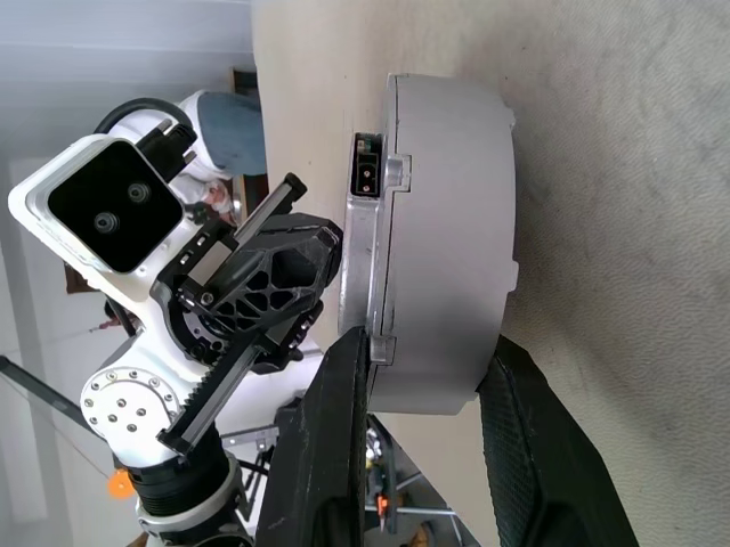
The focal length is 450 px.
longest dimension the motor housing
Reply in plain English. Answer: Roughly 7.2 centimetres.
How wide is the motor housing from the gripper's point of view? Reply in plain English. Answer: It's about 3.3 centimetres across.
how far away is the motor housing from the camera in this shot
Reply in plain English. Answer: Roughly 8.1 centimetres from the viewpoint.
